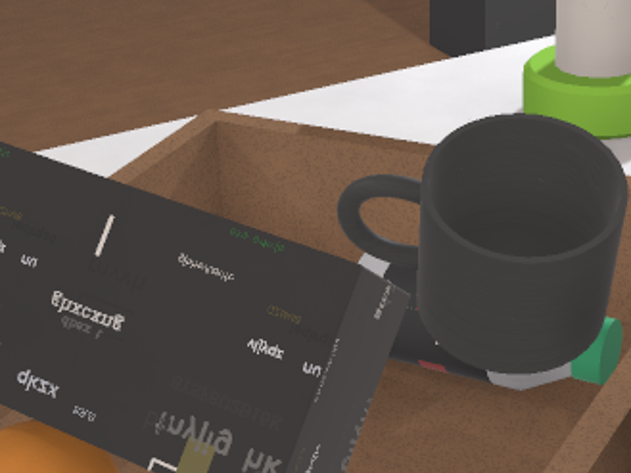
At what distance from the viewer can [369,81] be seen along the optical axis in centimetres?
109.8

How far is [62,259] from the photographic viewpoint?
586mm

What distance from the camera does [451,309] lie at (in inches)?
26.15

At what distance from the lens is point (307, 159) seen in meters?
0.833

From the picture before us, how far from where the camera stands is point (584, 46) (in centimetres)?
98.1

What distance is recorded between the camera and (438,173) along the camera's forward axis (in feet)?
2.202

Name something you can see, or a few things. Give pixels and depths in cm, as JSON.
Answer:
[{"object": "box", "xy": [156, 332], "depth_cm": 56.7}, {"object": "mug", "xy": [513, 211], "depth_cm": 71.9}]

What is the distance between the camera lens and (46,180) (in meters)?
0.595

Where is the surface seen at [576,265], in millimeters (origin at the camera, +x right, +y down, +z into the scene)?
(102, 11, 629)

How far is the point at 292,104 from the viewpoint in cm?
106.7

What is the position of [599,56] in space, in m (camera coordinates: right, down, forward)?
(0.173, -0.111, 0.981)
